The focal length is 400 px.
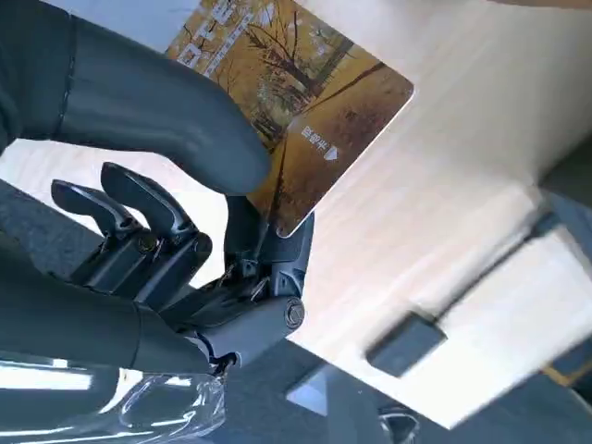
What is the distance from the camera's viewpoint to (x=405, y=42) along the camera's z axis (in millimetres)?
265

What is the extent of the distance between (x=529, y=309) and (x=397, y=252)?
20.0 centimetres

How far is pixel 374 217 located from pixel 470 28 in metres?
0.148

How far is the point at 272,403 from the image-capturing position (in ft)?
5.634

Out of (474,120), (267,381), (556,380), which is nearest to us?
(474,120)

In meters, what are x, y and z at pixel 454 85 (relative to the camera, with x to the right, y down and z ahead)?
(0.111, -0.096, 0.291)

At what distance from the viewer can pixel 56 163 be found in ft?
0.783

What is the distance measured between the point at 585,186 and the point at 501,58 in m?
0.112

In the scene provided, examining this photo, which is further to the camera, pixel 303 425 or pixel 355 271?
pixel 303 425

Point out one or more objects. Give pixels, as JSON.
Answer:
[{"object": "autumn-printed yellow plastic card", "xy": [294, 111]}]

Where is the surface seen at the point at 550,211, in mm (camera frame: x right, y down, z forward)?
(228, -9, 376)

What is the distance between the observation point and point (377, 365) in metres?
0.421

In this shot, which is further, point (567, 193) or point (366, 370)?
point (366, 370)

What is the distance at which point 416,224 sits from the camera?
351 mm

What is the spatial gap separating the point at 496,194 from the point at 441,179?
0.060 meters

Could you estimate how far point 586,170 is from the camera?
316 millimetres

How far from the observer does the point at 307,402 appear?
68.72 inches

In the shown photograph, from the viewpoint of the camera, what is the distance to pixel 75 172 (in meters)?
0.245
